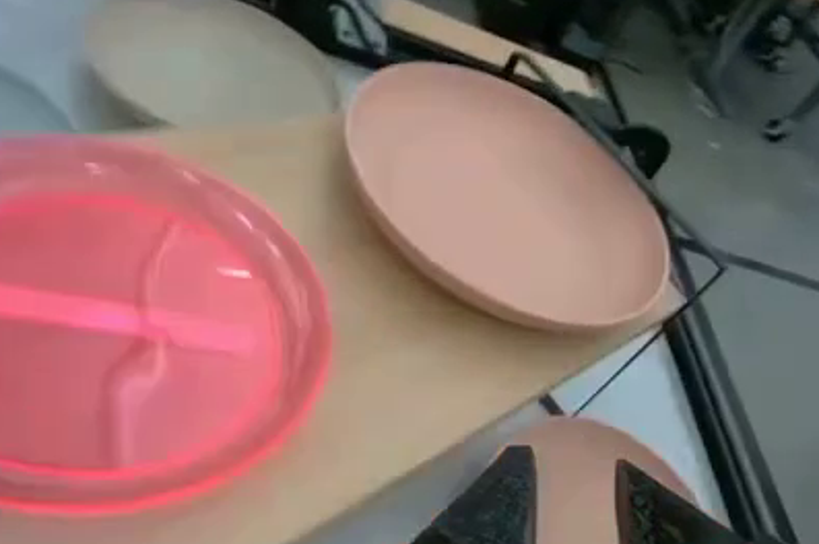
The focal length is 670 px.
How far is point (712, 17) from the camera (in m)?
3.625
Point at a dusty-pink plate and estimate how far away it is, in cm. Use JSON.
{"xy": [498, 188], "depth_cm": 38.4}
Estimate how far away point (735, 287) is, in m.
2.361
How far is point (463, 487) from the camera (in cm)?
43.7
